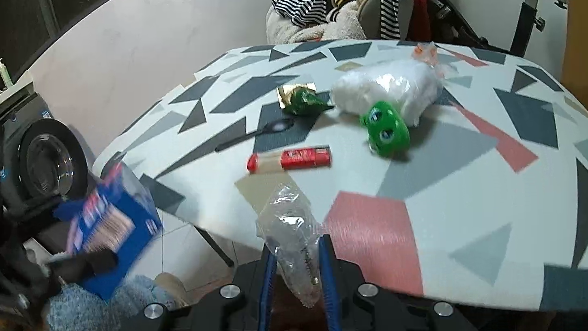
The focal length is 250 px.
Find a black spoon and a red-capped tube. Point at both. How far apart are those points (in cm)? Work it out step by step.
Black spoon: pixel (280, 125), depth ≈ 30.5 cm
Red-capped tube: pixel (316, 156), depth ≈ 23.1 cm
Gap in the image plane ≈ 6.1 cm
Depth gap = 30.5 - 23.1 = 7.4 cm
Distance = √(gap in the image plane² + depth gap²) = √(6.1² + 7.4²) = 9.6 cm
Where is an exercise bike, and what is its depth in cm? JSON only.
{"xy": [449, 26], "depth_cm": 81.5}
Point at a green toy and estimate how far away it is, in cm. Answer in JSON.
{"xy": [388, 132], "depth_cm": 20.6}
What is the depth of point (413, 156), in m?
0.213
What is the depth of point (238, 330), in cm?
6.4
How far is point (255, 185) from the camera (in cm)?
23.5
